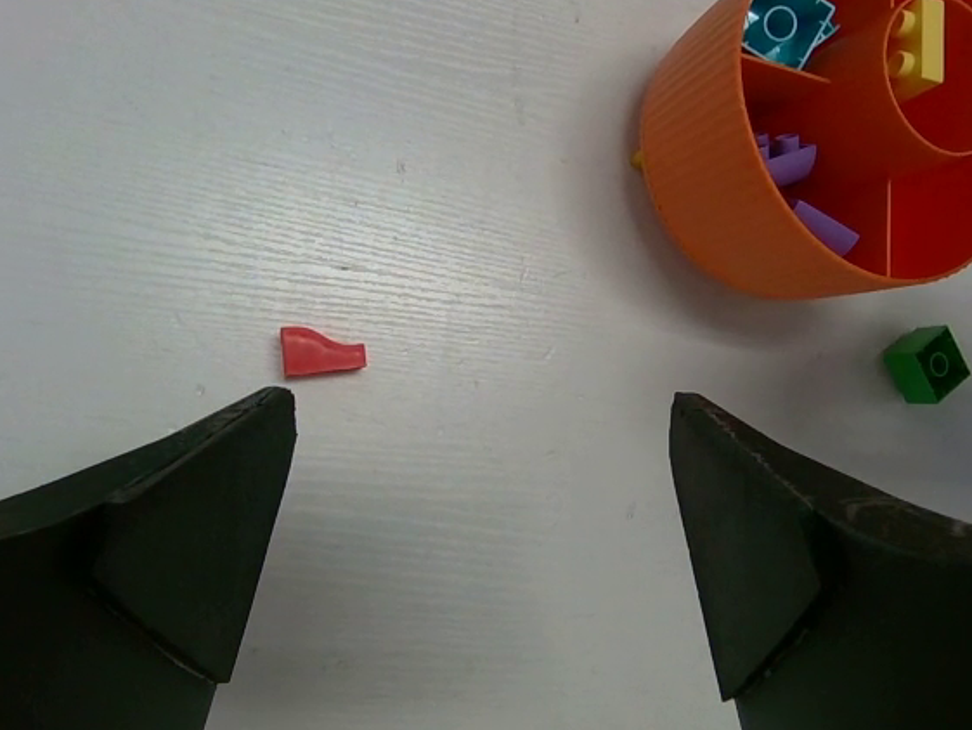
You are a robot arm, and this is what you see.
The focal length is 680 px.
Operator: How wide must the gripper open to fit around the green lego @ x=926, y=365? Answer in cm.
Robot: 3.9 centimetres.
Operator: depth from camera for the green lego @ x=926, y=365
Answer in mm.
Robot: 365 millimetres.
